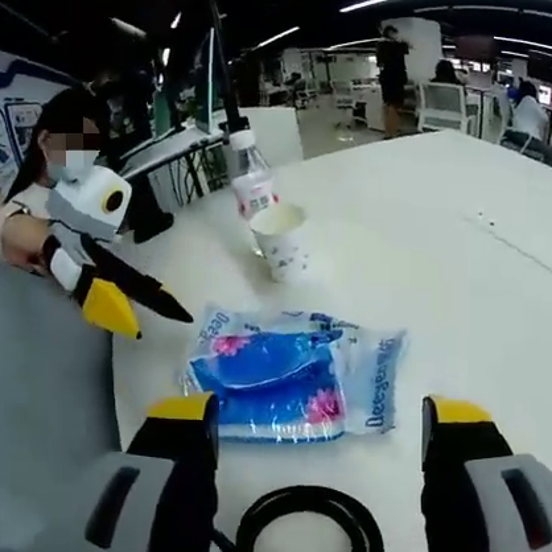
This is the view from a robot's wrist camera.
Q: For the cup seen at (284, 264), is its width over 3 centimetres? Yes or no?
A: Yes.
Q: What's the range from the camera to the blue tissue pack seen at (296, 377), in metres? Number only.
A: 0.211
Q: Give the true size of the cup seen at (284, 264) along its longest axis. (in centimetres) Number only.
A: 9.8
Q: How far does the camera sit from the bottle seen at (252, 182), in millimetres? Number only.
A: 331
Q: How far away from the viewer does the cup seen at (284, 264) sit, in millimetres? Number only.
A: 327
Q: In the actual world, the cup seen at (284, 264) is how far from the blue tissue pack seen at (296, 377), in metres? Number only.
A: 0.151
